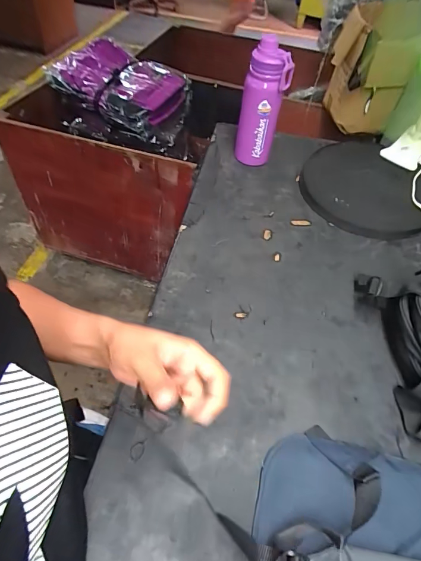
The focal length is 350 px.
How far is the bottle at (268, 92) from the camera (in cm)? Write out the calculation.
Endpoints: (275, 35), (243, 164)
Real size ≈ 26.9 cm
Apparent size = √((275 − 243)² + (164 − 35)²) = 133 px
Distance = focal length × real size / apparent size = 350 × 26.9 / 133 = 70.8 cm
